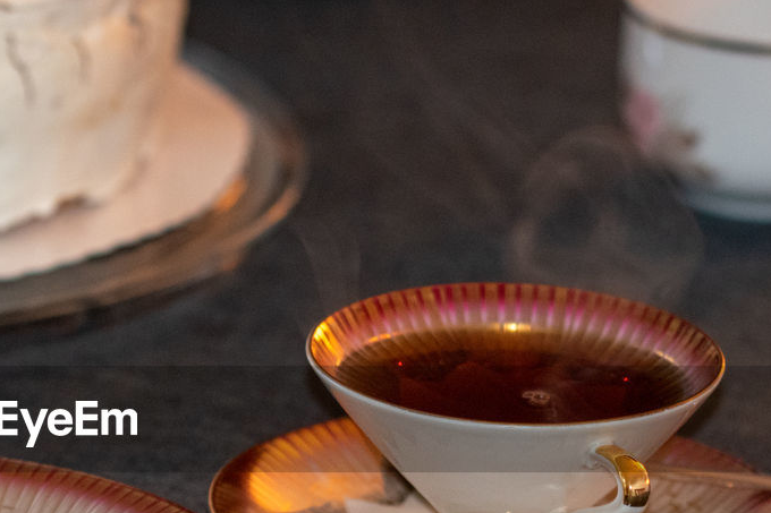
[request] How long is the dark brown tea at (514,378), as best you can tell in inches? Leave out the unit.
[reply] 3.5
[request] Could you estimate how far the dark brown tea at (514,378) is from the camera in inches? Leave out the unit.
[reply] 24.5
